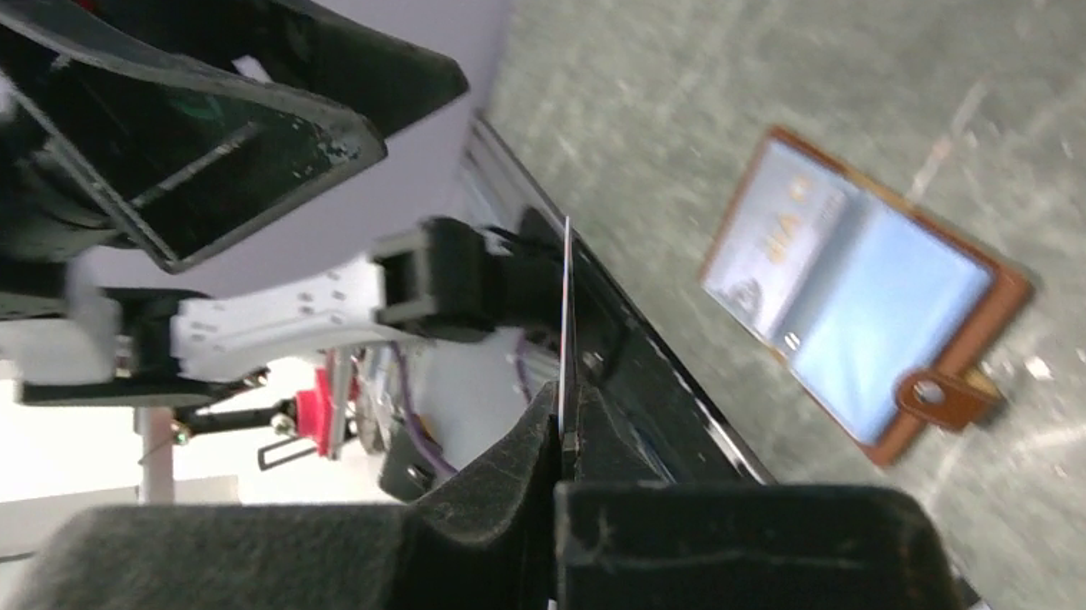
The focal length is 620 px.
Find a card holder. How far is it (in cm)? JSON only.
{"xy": [878, 301], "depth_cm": 28.1}
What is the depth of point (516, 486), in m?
0.086
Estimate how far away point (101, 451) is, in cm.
282.0
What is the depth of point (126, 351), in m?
0.485
